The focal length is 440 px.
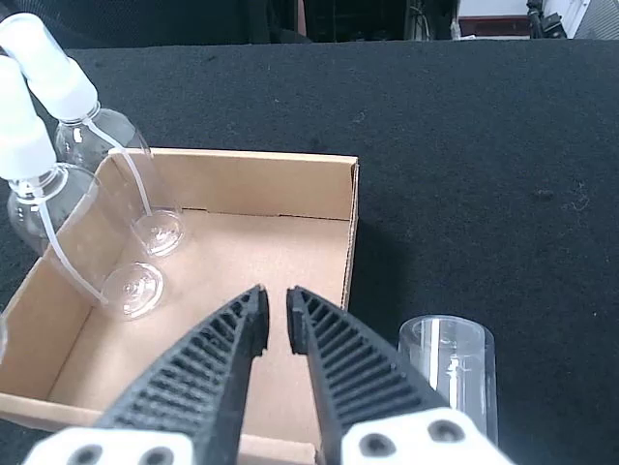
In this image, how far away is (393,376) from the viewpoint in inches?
3.67

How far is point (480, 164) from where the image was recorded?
0.287 meters

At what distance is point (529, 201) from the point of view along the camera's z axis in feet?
0.873

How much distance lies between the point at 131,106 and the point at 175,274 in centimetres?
16.5

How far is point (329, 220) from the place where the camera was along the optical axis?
0.270m

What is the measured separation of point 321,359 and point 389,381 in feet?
0.053

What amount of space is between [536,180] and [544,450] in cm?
15.7

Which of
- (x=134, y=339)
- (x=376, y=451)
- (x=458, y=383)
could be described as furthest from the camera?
(x=134, y=339)

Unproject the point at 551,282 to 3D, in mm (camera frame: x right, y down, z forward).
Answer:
(132, 29, 236)

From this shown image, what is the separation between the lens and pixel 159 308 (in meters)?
0.247

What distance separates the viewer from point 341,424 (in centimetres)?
8.3

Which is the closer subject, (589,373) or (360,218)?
(589,373)

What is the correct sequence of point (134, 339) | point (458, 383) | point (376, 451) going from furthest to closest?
point (134, 339) → point (458, 383) → point (376, 451)

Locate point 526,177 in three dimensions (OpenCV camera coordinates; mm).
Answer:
(140, -32, 276)

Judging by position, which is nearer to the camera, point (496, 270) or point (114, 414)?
point (114, 414)

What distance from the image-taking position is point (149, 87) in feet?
1.180

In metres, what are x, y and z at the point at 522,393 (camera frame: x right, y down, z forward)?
(0.102, 0.077, 0.205)

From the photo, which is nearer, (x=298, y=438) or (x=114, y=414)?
(x=114, y=414)

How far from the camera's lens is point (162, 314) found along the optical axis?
24.5 cm

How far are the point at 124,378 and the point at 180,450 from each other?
17.8 cm

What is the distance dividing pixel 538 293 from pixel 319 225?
0.410 feet

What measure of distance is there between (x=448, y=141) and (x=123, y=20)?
1.894ft

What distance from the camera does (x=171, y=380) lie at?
92 millimetres
